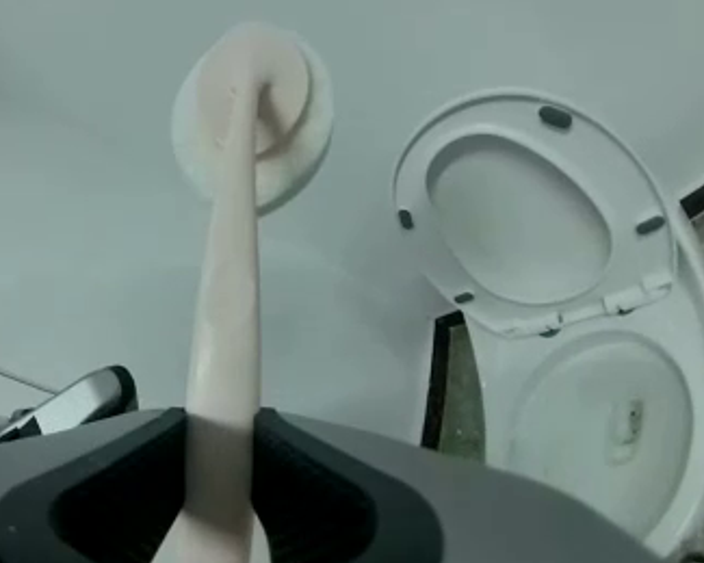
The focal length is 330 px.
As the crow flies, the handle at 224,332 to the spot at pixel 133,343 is 77.3 centimetres.
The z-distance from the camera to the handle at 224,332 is 10.6 centimetres.
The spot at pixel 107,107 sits 69.5 centimetres from the camera.
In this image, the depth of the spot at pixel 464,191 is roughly 49.7 centimetres.
